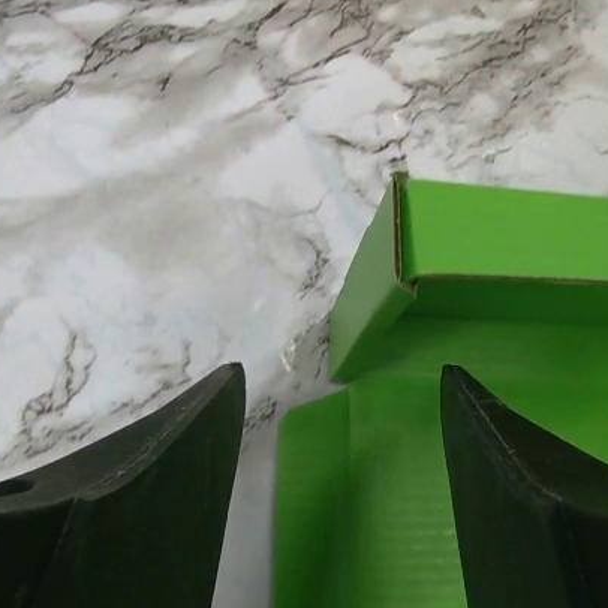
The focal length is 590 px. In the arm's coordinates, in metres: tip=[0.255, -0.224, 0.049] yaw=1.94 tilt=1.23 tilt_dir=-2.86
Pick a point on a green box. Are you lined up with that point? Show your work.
Green box: at (569, 300)
Going straight down, the gripper lands at: (320, 404)
Error right in the image: about 0.069 m
Error up in the image: about 0.028 m
Image right, in the arm's axes = (cos(yaw), sin(yaw)) = (cos(1.94), sin(1.94)) = (-0.361, 0.933)
Image up, in the arm's axes = (-sin(yaw), cos(yaw)) = (-0.933, -0.361)
Move = error right * image right + error up * image up = 0.069 * (-0.361, 0.933) + 0.028 * (-0.933, -0.361) = (-0.051, 0.054) m
Goal = tip + move = (0.255, -0.224) + (-0.051, 0.054) = (0.204, -0.170) m
Distance to move = sqrt((-0.051)^2 + 0.054^2) = 0.074 m
Lined up (within 0.02 m)? 0.074 >= 0.02, so no
